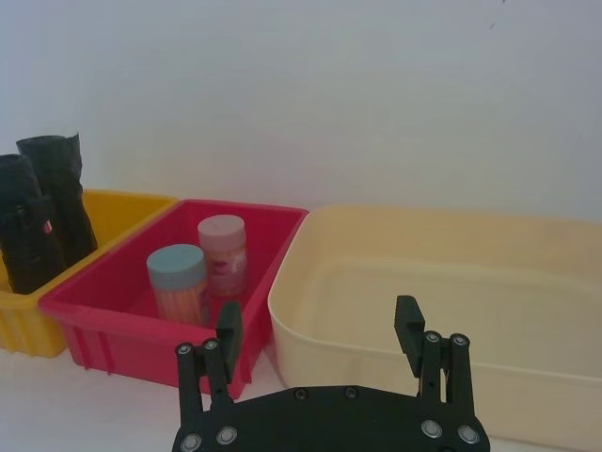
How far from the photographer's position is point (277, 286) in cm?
31.3

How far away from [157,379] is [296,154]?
1.089ft

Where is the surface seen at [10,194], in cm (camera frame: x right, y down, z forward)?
(-26.3, -2.9, 33.0)

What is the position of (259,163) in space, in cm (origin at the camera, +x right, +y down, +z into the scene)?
(-6.4, -9.2, 54.3)

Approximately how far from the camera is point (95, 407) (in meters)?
0.293

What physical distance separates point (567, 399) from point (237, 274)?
29.8 centimetres

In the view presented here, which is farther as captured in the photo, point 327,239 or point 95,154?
point 95,154

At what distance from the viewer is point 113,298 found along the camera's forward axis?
0.368 m

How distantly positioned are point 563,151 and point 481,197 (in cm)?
9.9

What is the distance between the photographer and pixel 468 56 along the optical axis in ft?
1.315

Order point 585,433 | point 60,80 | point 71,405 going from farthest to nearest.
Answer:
1. point 60,80
2. point 71,405
3. point 585,433

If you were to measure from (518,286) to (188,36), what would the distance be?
1.704 ft

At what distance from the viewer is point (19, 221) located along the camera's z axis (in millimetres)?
339

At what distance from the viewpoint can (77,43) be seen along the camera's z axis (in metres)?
0.520

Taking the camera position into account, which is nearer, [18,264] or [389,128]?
[18,264]

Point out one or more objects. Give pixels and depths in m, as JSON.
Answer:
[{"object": "cream tub", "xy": [490, 282], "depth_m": 0.430}]

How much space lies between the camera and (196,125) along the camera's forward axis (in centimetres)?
54.8

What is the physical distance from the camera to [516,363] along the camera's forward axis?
32.9 cm
